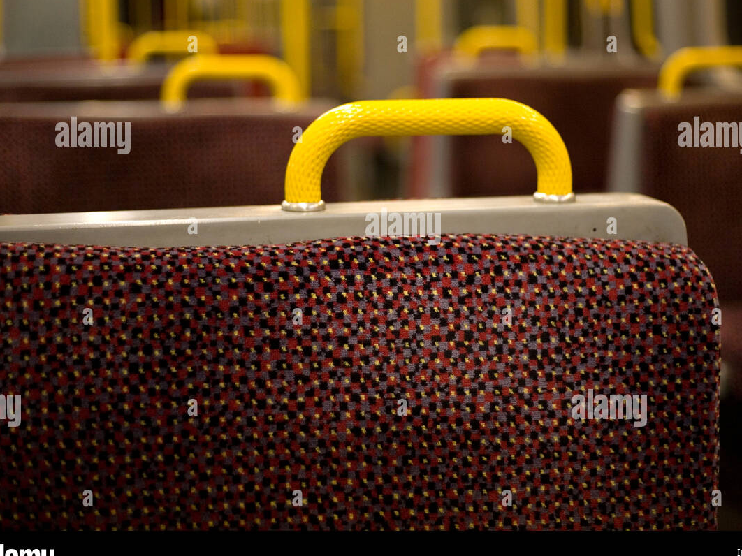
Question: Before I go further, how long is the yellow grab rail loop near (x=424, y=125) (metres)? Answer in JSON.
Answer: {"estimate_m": 0.180}

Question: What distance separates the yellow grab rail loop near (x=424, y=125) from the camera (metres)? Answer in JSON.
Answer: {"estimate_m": 0.861}

